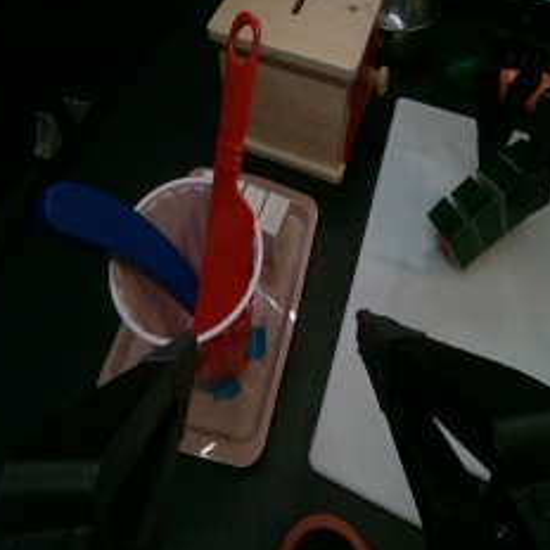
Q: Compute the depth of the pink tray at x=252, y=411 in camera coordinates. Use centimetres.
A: 30.7
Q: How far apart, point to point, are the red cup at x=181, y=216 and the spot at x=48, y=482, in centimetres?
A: 22.2
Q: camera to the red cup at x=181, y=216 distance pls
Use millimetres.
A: 280
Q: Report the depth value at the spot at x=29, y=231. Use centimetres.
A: 39.5
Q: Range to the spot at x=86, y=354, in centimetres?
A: 33.5
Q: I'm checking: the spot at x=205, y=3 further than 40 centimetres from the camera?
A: yes
